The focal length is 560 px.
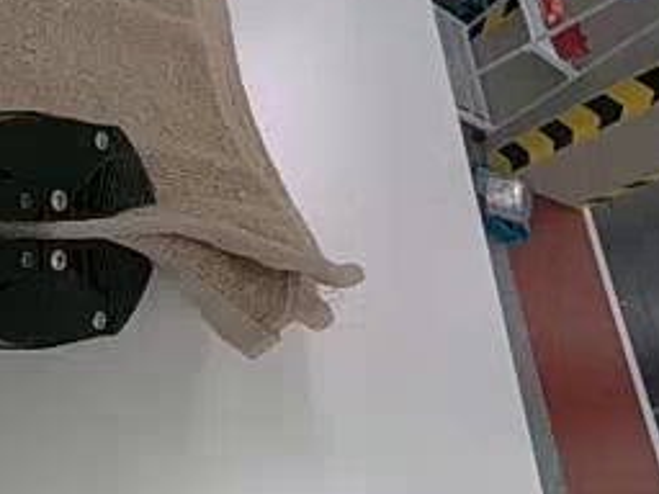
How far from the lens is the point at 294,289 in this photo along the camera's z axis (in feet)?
0.966

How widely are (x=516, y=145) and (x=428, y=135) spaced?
1886 millimetres

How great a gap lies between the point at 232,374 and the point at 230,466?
4.2 cm

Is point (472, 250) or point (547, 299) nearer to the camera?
point (472, 250)

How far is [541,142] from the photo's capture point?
213.5 cm

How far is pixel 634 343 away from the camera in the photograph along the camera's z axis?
2836 millimetres

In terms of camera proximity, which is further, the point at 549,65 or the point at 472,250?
the point at 549,65

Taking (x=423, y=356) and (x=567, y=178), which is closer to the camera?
(x=423, y=356)

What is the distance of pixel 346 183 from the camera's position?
382 millimetres

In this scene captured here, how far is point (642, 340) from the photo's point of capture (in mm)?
2922

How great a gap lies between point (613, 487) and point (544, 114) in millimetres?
1529

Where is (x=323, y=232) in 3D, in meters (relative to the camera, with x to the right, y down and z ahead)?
(-0.004, -0.009, 0.350)

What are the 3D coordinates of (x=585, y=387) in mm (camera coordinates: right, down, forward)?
(1095, 599, 2374)

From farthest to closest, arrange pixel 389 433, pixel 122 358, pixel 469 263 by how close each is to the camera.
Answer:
1. pixel 469 263
2. pixel 389 433
3. pixel 122 358

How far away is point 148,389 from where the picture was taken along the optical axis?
24.9 centimetres

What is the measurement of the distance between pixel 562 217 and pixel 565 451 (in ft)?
3.787

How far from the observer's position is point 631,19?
6.225ft

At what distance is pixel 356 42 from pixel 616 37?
1866mm

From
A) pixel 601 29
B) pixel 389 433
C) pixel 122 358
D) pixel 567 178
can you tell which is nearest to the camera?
pixel 122 358

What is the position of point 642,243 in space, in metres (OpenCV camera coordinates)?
(1.965, -0.025, 3.449)

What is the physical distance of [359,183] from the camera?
15.42 inches

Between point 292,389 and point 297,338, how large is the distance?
0.091 feet

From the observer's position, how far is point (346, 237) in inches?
14.32
